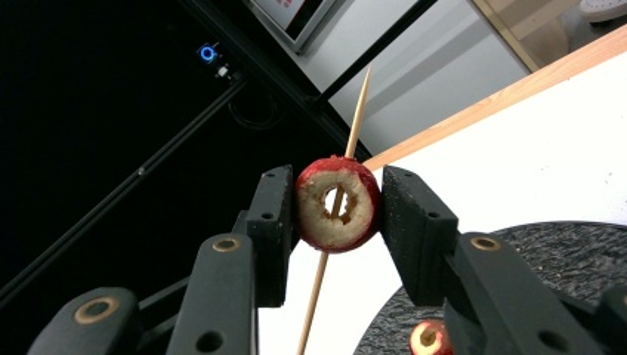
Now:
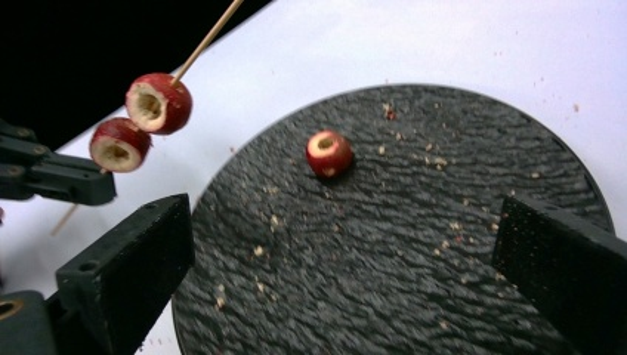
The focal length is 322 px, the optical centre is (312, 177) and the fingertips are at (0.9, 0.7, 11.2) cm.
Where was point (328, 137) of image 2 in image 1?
[427, 328]
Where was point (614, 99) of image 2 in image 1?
out of view
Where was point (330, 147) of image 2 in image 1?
[434, 339]
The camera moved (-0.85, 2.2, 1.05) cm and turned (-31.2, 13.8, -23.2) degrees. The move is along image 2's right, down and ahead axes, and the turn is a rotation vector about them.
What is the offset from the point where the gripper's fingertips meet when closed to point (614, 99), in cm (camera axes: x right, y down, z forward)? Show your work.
In image 1: out of view, so can't triangulate
Estimated depth: about 18.2 cm
Right of the camera = (x - centre x) * depth / focal length = (614 - 312) * 18.2 / 322 = 17.1 cm
Down from the camera = (y - centre y) * depth / focal length = (99 - 177) * 18.2 / 322 = -4.4 cm
From the fingertips = (right, down, depth) - fingertips = (17.1, -4.4, 18.2) - (0.9, 0.7, 11.2) = (16.2, -5.1, 7.0) cm
Between the fingers? no
